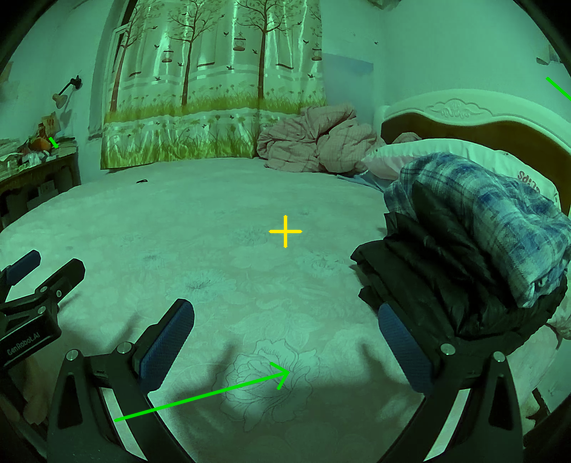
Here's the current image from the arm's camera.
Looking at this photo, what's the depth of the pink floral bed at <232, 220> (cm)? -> roughly 44.6 centimetres
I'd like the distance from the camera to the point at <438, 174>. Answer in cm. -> roughly 17.8 centimetres
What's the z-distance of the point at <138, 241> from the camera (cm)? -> roughly 34.2 centimetres
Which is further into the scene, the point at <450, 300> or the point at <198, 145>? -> the point at <198, 145>
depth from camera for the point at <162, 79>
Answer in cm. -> roughly 100.9 centimetres
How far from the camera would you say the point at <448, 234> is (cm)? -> roughly 15.2 centimetres
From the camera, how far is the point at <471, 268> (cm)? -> roughly 12.6 centimetres
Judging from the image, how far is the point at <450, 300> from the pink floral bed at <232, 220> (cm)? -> roughly 40.6 centimetres
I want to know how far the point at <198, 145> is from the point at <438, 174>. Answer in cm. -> roughly 143.8 centimetres
